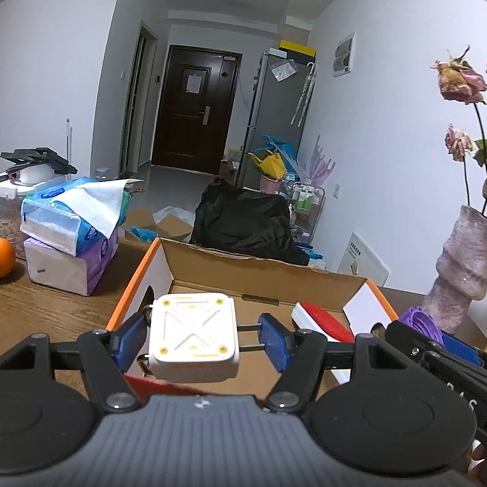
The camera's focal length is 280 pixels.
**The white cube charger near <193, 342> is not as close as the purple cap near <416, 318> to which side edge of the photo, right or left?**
right

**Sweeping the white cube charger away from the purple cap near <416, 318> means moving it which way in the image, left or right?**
left

